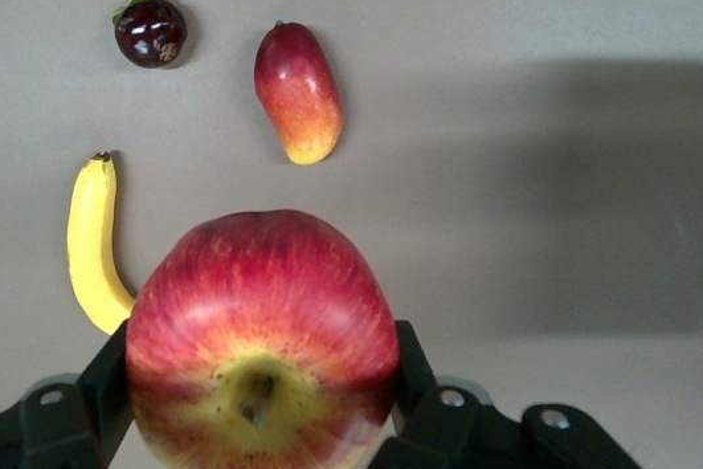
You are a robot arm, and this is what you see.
Input: Along the image's horizontal, which way should someone push the apple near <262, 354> to move it toward the banana, left or right?
Output: Left
Input: Sorting the image centre and the banana by x ascending, which comes first, the centre or the object?
Output: The object
Input: From the camera's view, to catch the dark fruit near <151, 31> before it topples sideways into the apple, put the support on its left or right side?
Output: Right
Input: When painting this scene from back to front, would the apple be painted after the banana?
Output: Yes
